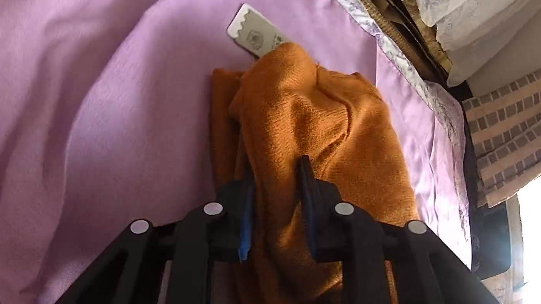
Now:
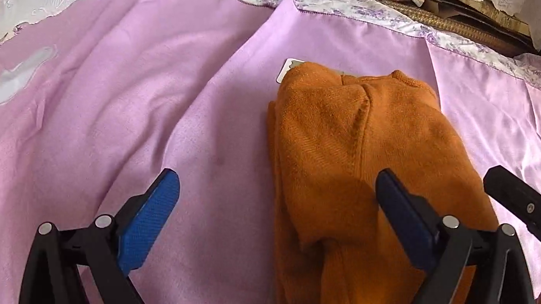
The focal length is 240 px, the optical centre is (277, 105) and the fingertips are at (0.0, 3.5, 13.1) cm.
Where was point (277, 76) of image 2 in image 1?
[229, 24]
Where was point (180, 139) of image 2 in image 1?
[91, 121]
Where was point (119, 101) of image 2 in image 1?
[2, 19]
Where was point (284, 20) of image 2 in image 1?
out of view
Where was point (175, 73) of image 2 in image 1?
out of view
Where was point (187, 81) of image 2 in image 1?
out of view
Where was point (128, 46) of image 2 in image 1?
out of view
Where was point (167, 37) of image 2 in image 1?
out of view
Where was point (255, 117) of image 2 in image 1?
[197, 83]
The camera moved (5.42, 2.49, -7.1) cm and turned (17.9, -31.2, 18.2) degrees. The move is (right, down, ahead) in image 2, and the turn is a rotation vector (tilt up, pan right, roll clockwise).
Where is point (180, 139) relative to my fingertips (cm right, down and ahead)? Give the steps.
In image 1: (91, 121)
Lens distortion: too large to triangulate
Depth by eye ≈ 16.5 cm
Right of the camera ≈ -7.1 cm
Down from the camera ≈ 2.5 cm
From the fingertips = (right, down, depth) - fingertips = (-7.1, 2.5, 16.5) - (0.0, 3.5, 13.1) = (-7.1, -1.0, 3.4) cm
Between the fingers? no
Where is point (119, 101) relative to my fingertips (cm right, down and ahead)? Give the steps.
In image 1: (2, 19)
Lens distortion: too large to triangulate
Depth by eye ≈ 18.4 cm
Right of the camera ≈ -14.3 cm
Down from the camera ≈ -0.4 cm
From the fingertips = (right, down, depth) - fingertips = (-14.3, -0.4, 18.4) - (0.0, 3.5, 13.1) = (-14.3, -3.9, 5.3) cm
Between the fingers? no
